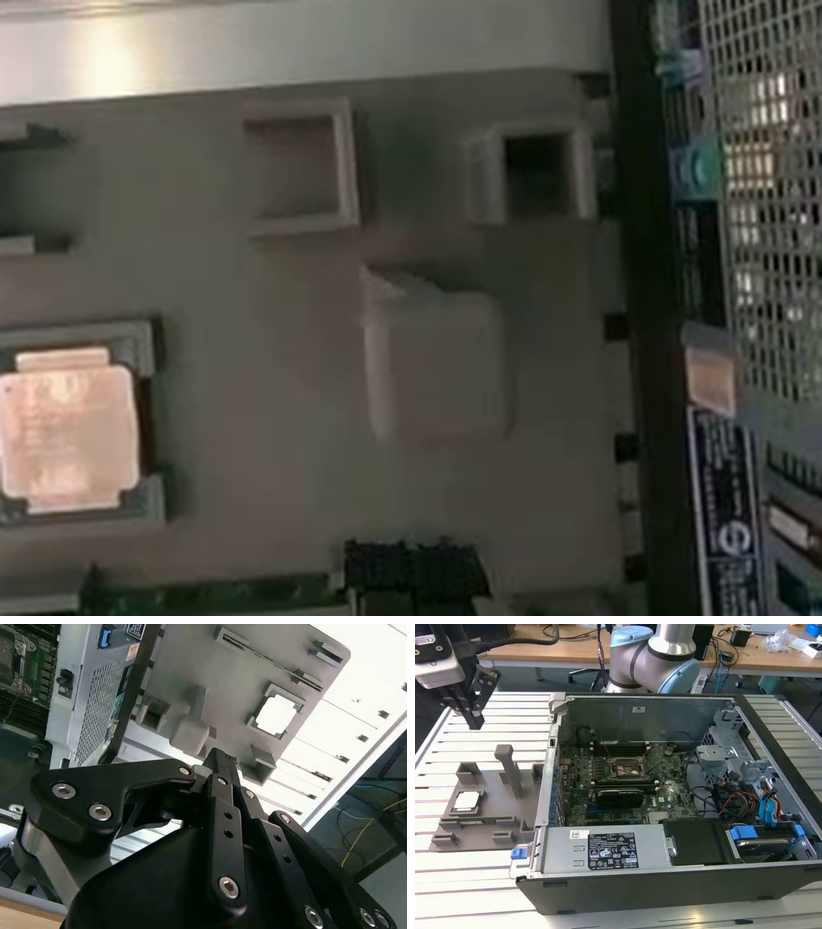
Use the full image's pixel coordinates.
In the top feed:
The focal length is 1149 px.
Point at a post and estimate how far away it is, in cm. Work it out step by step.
Location: (435, 348)
Edges: (365, 356), (505, 356)
Apparent span = 505 - 365 = 140 px
Physical span ≈ 2.8 cm
Depth = focal length · physical span / apparent span = 1149 · 2.8 / 140 = 23.0 cm
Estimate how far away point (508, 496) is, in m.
0.365
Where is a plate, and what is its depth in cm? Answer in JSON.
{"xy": [241, 371], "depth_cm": 36.3}
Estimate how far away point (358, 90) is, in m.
0.370
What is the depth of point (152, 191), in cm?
36.5
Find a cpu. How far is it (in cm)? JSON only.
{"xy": [62, 424], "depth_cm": 34.7}
